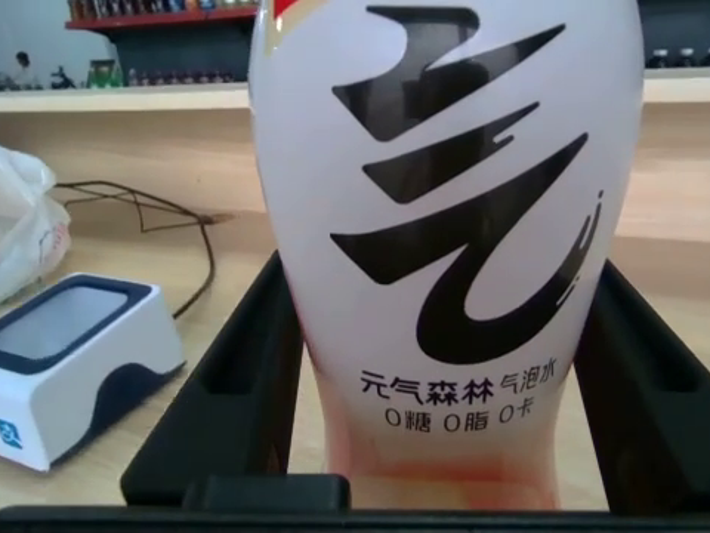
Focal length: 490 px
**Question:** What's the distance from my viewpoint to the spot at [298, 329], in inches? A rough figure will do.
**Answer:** 4 inches

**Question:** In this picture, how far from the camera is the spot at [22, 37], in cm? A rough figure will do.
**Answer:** 327 centimetres

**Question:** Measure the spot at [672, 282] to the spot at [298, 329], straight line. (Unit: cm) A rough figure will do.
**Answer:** 40 centimetres

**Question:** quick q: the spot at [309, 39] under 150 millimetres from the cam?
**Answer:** yep

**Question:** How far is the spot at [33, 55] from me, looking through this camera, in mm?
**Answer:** 3307 millimetres

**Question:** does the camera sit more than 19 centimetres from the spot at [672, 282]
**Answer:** yep

